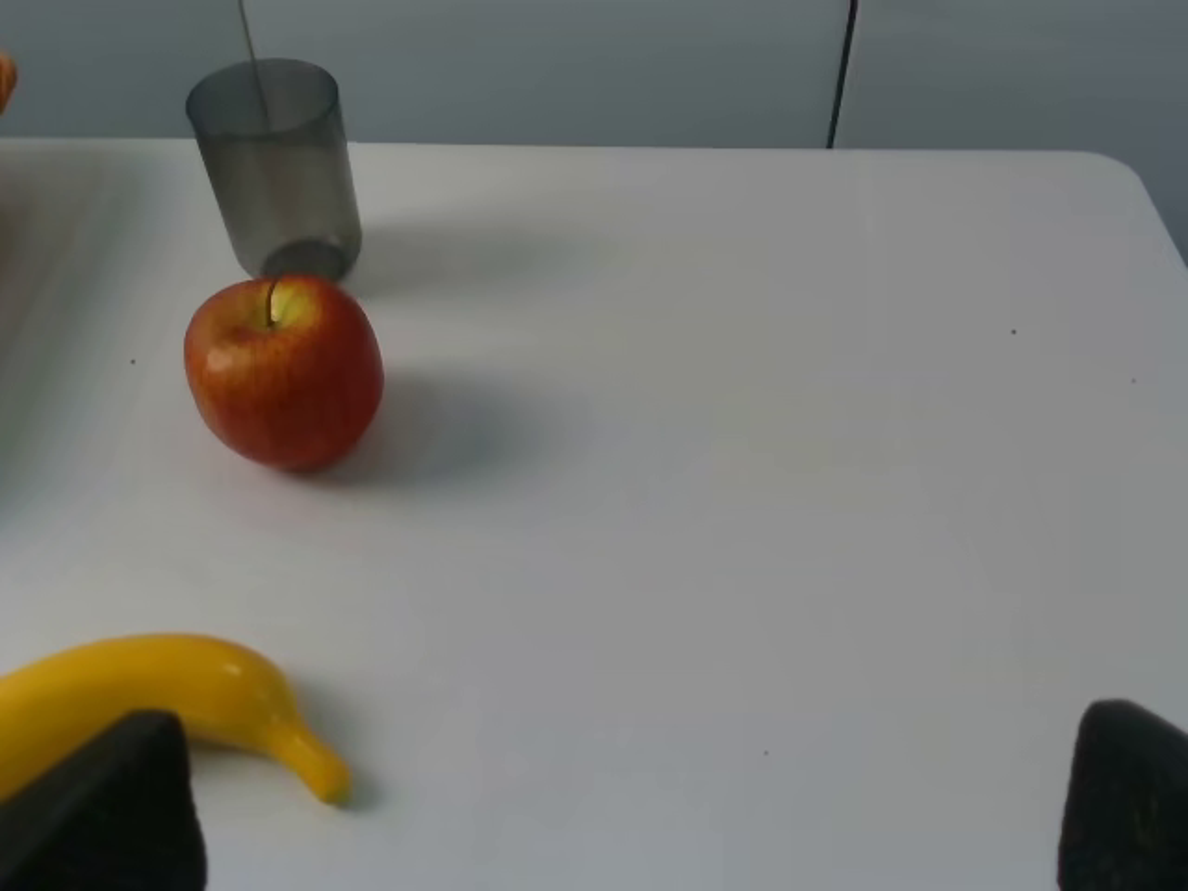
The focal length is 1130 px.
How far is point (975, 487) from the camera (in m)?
0.491
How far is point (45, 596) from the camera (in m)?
0.444
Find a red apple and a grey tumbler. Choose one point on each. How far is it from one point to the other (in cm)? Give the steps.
Red apple: pixel (283, 372), depth ≈ 44.7 cm
Grey tumbler: pixel (273, 169), depth ≈ 51.7 cm
Difference in the image plane ≈ 9.9 cm
Depth difference = 51.7 - 44.7 = 7.0 cm
Total distance = √(difference in the image plane² + depth difference²) = √(9.9² + 7.0²) = 12.1 cm
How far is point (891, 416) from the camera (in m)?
0.518
